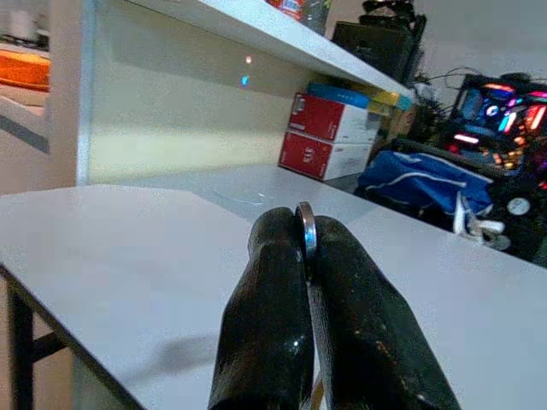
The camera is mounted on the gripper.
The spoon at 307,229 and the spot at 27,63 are 95 centimetres apart.
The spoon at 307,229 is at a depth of 8 centimetres.
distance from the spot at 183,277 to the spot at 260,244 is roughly 30 centimetres
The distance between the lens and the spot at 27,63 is 78 centimetres.
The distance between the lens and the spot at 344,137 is 96 centimetres.
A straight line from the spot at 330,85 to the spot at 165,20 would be 60 centimetres long.
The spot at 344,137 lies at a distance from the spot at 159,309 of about 77 centimetres.
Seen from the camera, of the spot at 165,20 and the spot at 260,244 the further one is the spot at 165,20.
